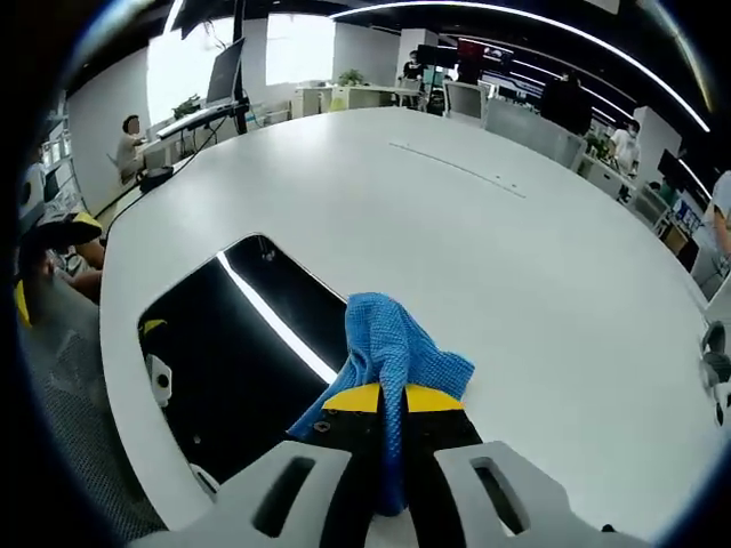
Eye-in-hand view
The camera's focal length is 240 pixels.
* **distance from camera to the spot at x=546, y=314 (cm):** 17
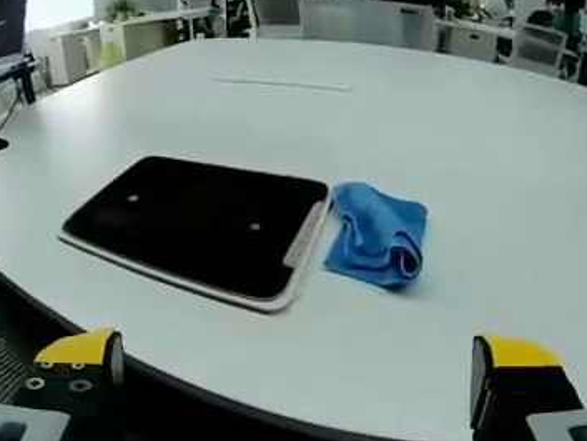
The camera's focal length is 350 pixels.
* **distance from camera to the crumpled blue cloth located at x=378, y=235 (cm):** 25
